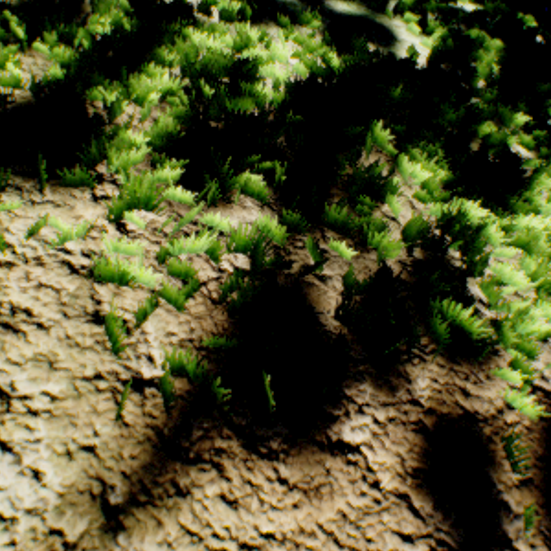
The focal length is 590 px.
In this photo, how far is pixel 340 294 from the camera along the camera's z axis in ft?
5.60

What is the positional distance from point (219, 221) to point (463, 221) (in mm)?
868

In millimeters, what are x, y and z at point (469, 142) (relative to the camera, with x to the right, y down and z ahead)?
(820, -572, 2412)

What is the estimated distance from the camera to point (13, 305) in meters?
1.37

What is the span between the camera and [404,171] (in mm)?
2124

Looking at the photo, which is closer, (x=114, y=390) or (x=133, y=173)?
(x=114, y=390)

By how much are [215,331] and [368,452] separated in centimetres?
46

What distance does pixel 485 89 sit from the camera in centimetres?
294

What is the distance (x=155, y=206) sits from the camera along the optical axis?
1.64 m

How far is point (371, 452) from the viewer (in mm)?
1426

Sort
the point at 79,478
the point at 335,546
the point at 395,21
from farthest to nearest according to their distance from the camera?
the point at 395,21 → the point at 335,546 → the point at 79,478

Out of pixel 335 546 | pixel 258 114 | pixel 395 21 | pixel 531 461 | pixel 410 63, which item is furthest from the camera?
pixel 395 21

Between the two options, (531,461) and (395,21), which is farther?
(395,21)

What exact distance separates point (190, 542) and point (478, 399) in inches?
34.1

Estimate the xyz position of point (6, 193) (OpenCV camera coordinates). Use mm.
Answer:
(-715, -227, 1562)

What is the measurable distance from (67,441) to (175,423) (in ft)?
0.72

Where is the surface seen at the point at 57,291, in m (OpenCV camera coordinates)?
(-0.52, 0.03, 1.43)

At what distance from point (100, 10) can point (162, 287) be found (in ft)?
4.47

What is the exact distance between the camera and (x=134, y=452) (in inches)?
49.0

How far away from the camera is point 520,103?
283 centimetres

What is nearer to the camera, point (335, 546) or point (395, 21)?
point (335, 546)

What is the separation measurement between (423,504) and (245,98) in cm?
137

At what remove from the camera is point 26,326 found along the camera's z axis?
135 centimetres
